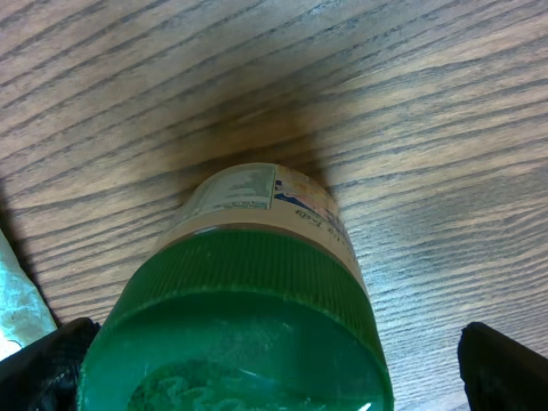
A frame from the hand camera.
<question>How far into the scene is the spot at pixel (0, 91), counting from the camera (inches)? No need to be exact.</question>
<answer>Looks like 5 inches.</answer>
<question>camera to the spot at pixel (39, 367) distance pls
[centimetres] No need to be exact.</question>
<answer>It's roughly 7 centimetres from the lens.</answer>
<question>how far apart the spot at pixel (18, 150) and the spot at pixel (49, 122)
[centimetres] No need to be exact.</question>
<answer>roughly 2 centimetres</answer>
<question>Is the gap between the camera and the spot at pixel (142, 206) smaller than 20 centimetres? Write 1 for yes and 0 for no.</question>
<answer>1</answer>
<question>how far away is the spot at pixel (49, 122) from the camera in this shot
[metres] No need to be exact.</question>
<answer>Roughly 0.14 metres from the viewpoint.</answer>
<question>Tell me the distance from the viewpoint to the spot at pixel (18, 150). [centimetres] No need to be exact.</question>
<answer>It's roughly 14 centimetres from the lens.</answer>
